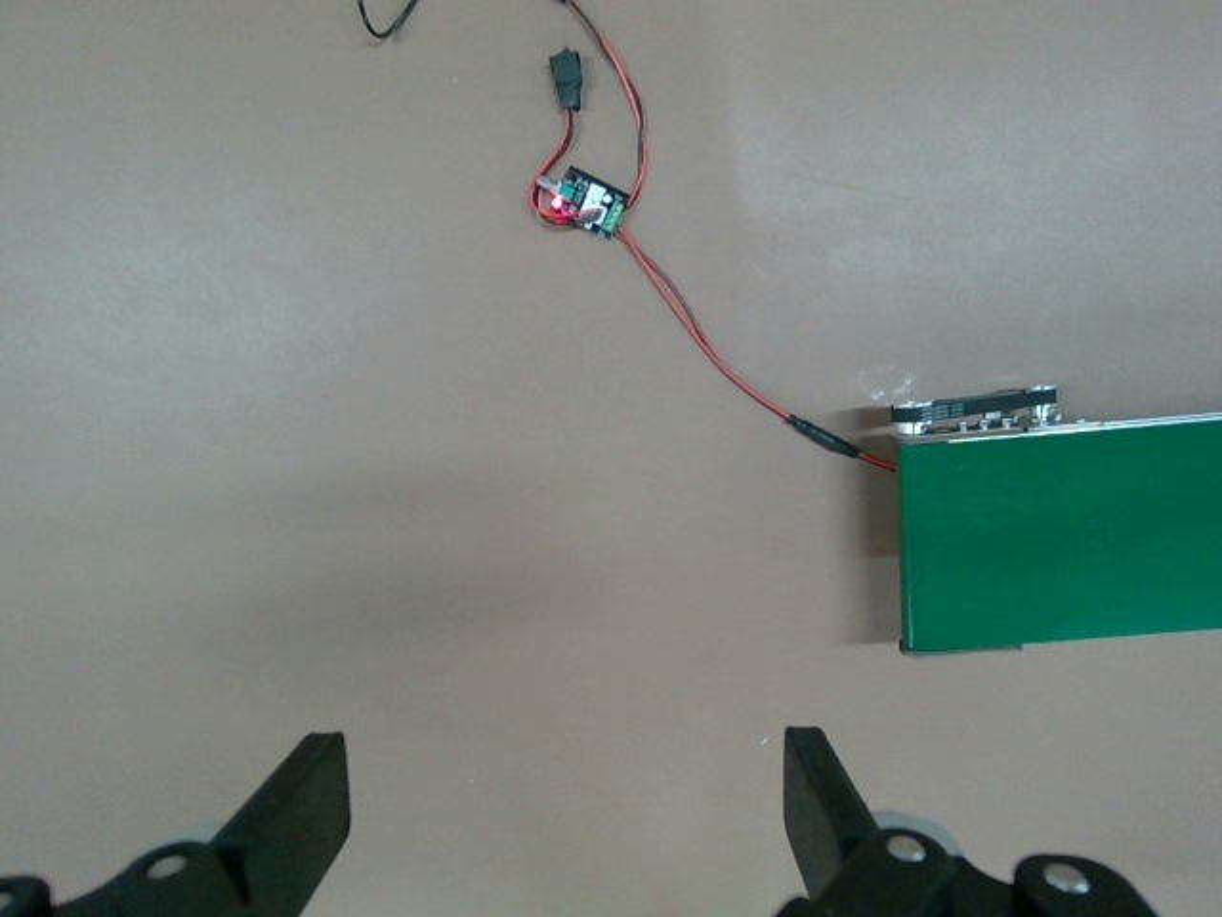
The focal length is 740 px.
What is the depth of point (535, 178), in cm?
53.6
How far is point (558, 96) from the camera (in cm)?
52.9
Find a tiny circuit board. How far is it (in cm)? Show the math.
Position in the image: (596, 205)
Edges: (555, 186), (620, 218)
Apparent span = sqrt((620 - 555)**2 + (218 - 186)**2) = 72 px
Real span ~ 5.2 cm
Depth = focal length * real span / apparent span = 740 * 5.2 / 72 = 53.4 cm
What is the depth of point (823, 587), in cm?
58.5
